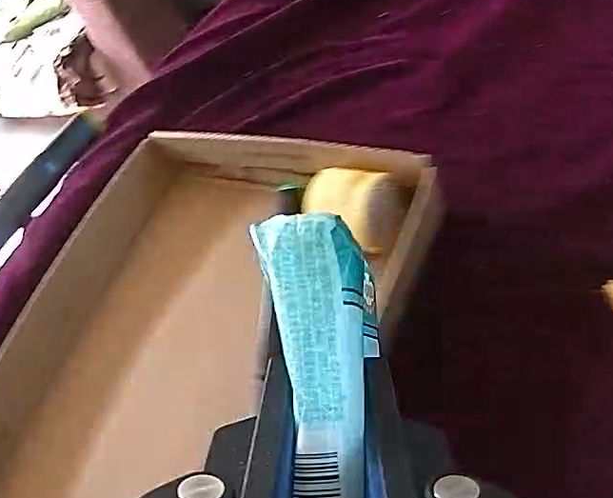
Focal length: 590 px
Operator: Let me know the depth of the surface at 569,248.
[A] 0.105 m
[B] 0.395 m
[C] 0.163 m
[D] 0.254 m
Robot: D
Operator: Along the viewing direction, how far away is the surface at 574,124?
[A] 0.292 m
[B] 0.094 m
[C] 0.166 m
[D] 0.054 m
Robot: A
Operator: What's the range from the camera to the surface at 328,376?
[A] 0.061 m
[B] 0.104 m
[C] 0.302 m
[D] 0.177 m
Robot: B
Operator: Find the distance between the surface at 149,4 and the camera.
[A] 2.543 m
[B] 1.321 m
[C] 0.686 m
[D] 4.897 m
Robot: B
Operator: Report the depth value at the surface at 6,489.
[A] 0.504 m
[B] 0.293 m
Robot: B
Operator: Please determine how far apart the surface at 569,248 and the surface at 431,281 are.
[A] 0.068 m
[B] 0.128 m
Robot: A
